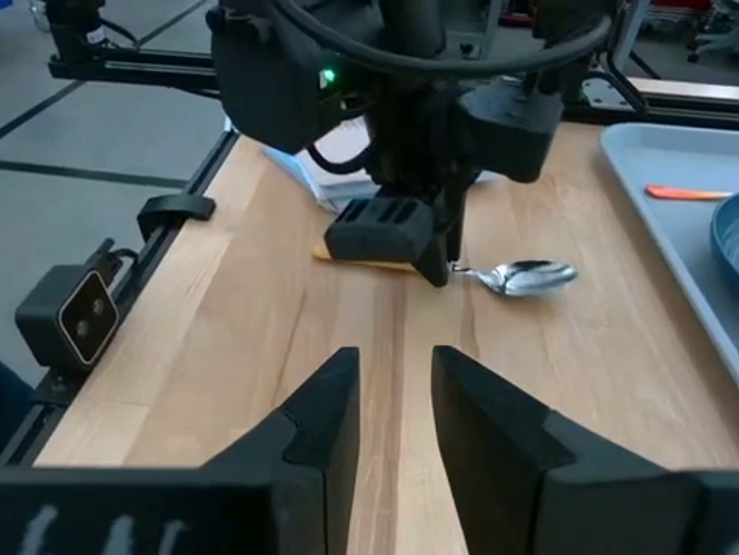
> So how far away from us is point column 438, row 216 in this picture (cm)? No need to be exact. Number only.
30
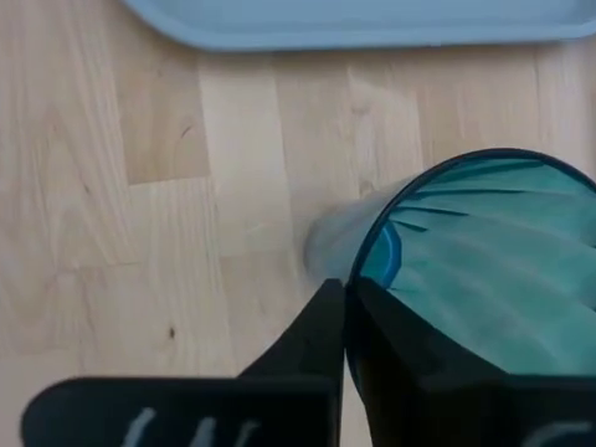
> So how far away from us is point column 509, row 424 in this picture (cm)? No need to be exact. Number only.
4
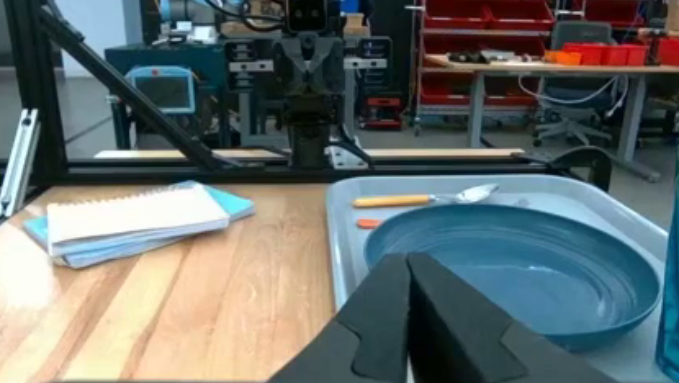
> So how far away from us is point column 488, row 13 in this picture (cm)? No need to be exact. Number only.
383
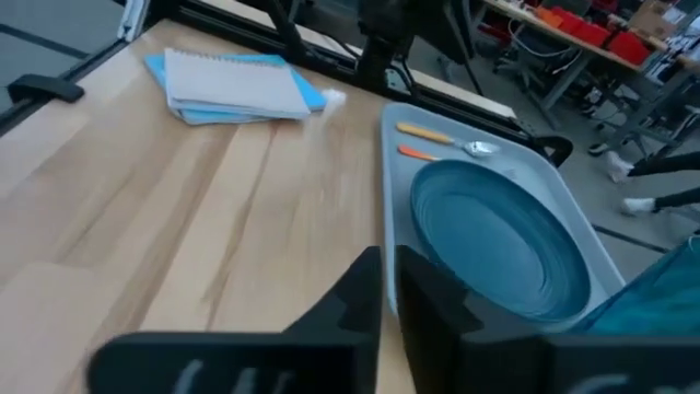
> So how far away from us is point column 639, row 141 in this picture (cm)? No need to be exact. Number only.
332
